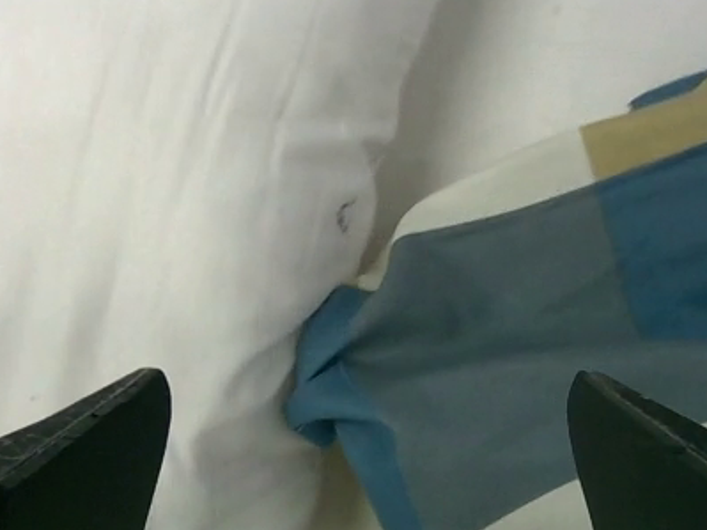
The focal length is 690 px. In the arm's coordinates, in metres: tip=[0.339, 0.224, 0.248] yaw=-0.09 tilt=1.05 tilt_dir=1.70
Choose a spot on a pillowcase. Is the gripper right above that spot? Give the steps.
Pillowcase: pixel (390, 378)
Where the gripper would land: (473, 391)
Gap right in the picture ≈ -0.036 m
Gap up in the picture ≈ 0.006 m
Picture right, in the arm's axes = (cos(yaw), sin(yaw)) = (cos(-0.09), sin(-0.09)) = (0.996, -0.090)
Picture up, in the arm's axes = (-sin(yaw), cos(yaw)) = (0.090, 0.996)
Move = gap right · picture right + gap up · picture up = -0.036 · (0.996, -0.090) + 0.006 · (0.090, 0.996) = (-0.035, 0.009) m
New position = tip + move = (0.339, 0.224) + (-0.035, 0.009) = (0.304, 0.233) m
Length of the move = √((-0.035)² + 0.009²) = 0.036 m
Lined up (within 0.02 m)? 0.036 ≥ 0.02, so no
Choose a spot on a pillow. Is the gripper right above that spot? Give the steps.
Pillow: pixel (142, 148)
Where the gripper would land: (473, 391)
Gap right in the picture ≈ -0.116 m
Gap up in the picture ≈ 0.095 m
Picture right, in the arm's axes = (cos(yaw), sin(yaw)) = (cos(-0.09), sin(-0.09)) = (0.996, -0.090)
Picture up, in the arm's axes = (-sin(yaw), cos(yaw)) = (0.090, 0.996)
Move = gap right · picture right + gap up · picture up = -0.116 · (0.996, -0.090) + 0.095 · (0.090, 0.996) = (-0.107, 0.105) m
New position = tip + move = (0.339, 0.224) + (-0.107, 0.105) = (0.232, 0.329) m
Length of the move = √((-0.107)² + 0.105²) = 0.150 m
Lined up (within 0.02 m)? 0.150 ≥ 0.02, so no
